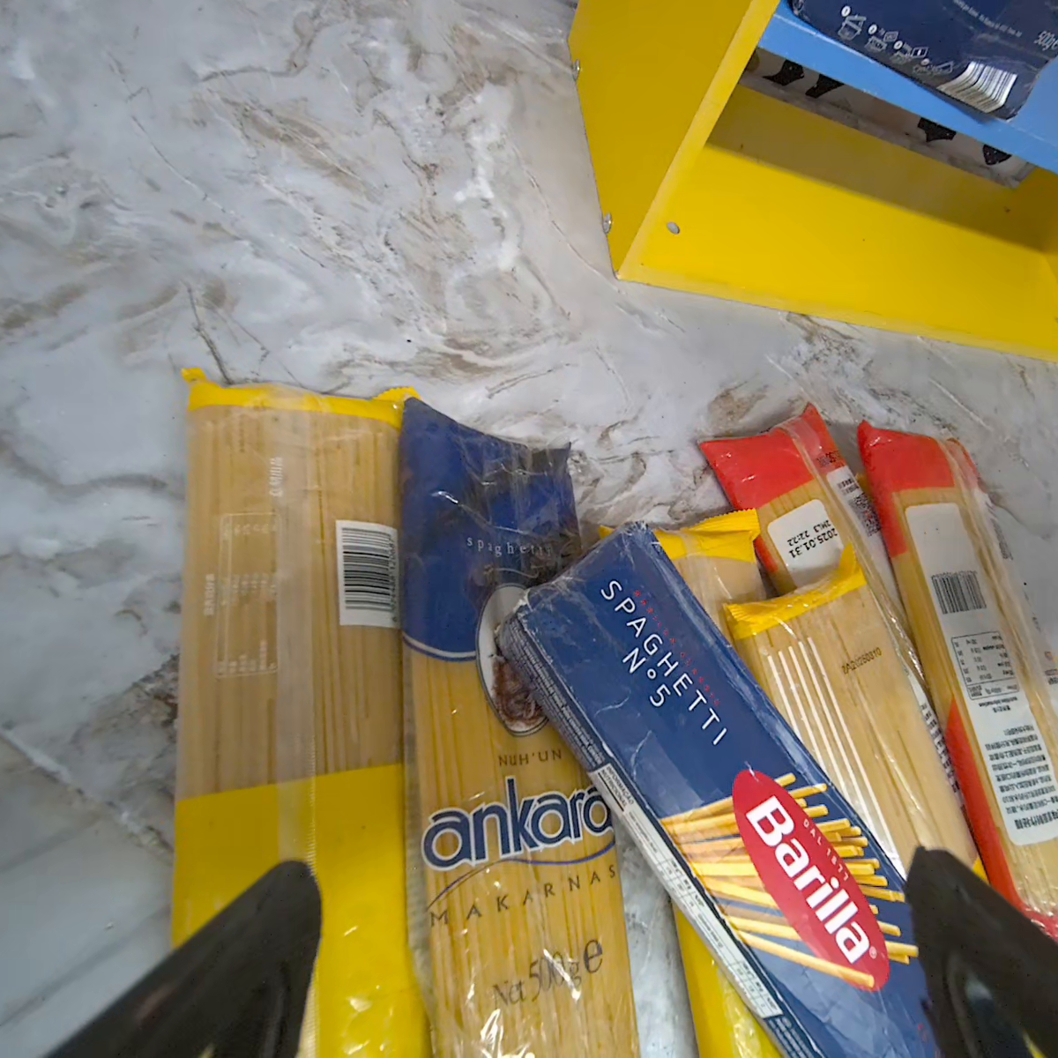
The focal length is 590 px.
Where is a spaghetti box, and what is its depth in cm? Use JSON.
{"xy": [778, 875], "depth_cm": 20.8}
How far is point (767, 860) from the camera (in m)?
0.21
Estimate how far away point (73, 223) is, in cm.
24.9
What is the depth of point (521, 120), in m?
0.38
